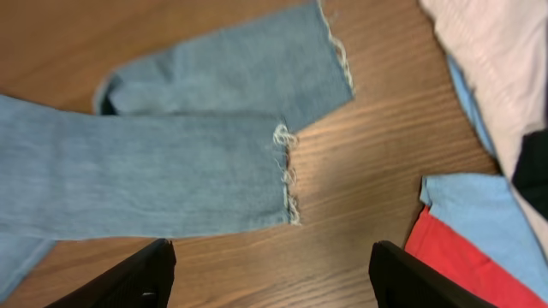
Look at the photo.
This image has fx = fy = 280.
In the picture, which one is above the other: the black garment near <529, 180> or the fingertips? The black garment near <529, 180>.
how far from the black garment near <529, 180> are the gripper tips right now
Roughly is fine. Roughly 0.28 metres.
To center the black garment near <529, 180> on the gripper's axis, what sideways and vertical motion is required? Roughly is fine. 0.23 metres to the right; 0.05 metres down.
